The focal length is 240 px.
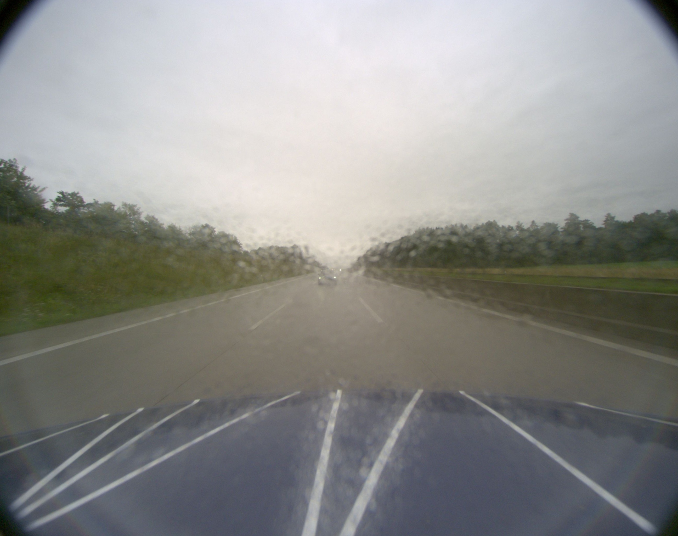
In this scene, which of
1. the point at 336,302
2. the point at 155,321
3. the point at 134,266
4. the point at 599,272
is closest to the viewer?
the point at 155,321

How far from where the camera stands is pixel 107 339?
248 inches

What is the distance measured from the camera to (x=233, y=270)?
35582 millimetres

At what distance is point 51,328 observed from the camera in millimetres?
7602

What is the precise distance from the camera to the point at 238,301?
1310cm

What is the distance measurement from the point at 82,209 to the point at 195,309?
953 inches

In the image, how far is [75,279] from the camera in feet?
46.2

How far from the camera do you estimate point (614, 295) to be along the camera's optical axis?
5.27 m

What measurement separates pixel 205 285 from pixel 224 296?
8707 mm

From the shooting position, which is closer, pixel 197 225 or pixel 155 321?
pixel 155 321

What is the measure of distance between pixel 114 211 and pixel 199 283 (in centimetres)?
1496

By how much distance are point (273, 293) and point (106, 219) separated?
23016 millimetres

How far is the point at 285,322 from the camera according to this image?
25.0ft

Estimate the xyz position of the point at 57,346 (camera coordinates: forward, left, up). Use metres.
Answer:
(5.89, 7.01, -1.86)

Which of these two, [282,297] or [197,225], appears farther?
[197,225]

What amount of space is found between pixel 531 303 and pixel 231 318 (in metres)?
9.57

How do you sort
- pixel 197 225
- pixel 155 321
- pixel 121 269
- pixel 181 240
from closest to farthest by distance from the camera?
1. pixel 155 321
2. pixel 121 269
3. pixel 181 240
4. pixel 197 225

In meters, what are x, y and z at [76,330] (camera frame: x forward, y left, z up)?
(7.55, 8.36, -1.88)

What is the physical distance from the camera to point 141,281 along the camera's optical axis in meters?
17.4

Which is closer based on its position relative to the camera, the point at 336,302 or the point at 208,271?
the point at 336,302

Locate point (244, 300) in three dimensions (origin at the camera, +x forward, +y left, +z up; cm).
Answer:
(1356, 547, -171)

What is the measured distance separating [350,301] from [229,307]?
18.7 ft

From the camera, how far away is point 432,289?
45.3 feet
